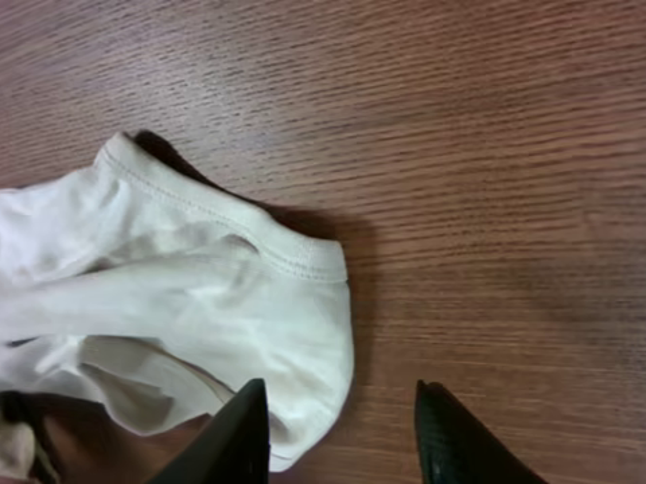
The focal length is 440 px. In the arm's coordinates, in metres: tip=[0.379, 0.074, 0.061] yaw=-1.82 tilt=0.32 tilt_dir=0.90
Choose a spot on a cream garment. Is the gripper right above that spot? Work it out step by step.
Cream garment: at (112, 274)
Where the gripper would land: (409, 280)
Offset right in the image ≈ -0.136 m
Offset up in the image ≈ -0.013 m
Image right, in the arm's axes = (cos(yaw), sin(yaw)) = (cos(-1.82), sin(-1.82)) = (-0.247, -0.969)
Image up, in the arm's axes = (-sin(yaw), cos(yaw)) = (0.969, -0.247)
Move = offset right × image right + offset up × image up = -0.136 × (-0.247, -0.969) + (-0.013) × (0.969, -0.247) = (0.021, 0.135) m
Goal = tip + move = (0.379, 0.074) + (0.021, 0.135) = (0.400, 0.209) m
Distance to move = √(0.021² + 0.135²) = 0.137 m
Lined up (within 0.02 m)? 0.137 ≥ 0.02, so no
